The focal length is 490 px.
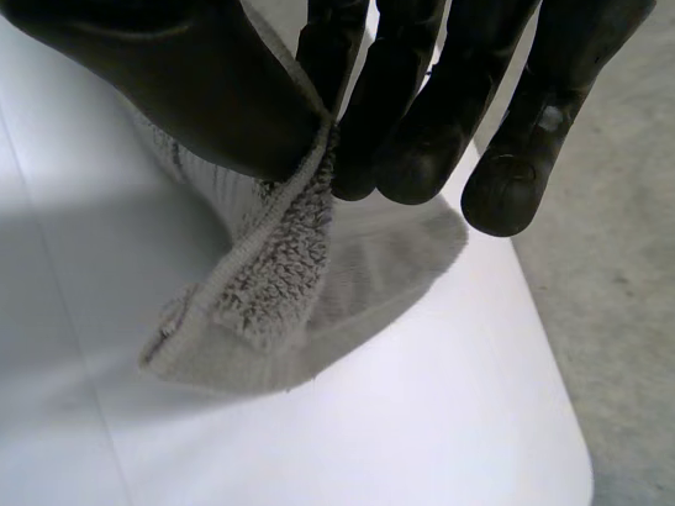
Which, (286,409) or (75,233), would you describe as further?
(286,409)

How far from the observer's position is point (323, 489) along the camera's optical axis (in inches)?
10.93

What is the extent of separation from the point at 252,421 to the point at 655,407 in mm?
541

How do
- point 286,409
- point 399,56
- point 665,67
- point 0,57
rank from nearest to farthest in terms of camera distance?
1. point 399,56
2. point 0,57
3. point 286,409
4. point 665,67

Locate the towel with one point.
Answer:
(278, 282)

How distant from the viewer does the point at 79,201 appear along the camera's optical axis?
0.22 metres

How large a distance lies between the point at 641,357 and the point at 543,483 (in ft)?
0.66

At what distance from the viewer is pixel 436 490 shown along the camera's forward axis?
1.172ft

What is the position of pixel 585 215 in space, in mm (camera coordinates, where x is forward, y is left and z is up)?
(577, -299, 45)

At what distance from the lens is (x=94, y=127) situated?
233mm

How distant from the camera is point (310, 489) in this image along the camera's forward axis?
0.889 ft

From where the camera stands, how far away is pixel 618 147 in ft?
1.78

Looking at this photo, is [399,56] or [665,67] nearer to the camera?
[399,56]

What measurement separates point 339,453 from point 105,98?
23.6 centimetres

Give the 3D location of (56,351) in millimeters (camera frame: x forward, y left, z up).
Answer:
(194, 111, -39)

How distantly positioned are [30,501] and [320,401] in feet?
0.50

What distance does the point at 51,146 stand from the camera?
0.21m

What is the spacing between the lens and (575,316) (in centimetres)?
60.8
